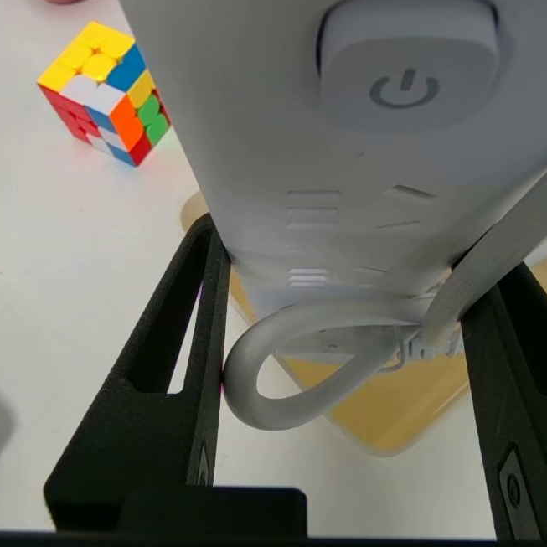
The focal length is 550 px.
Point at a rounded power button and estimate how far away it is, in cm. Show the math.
Position in the image: (406, 43)
Edge pixels: (321, 62), (497, 62)
Size in pixels = 497 - 321 = 176 px
Real size ≈ 1.8 cm
Distance = focal length · real size / size in pixels = 550 · 1.8 / 176 = 5.6 cm
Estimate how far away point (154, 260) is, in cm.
32.9
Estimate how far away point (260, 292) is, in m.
0.140
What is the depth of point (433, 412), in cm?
28.0
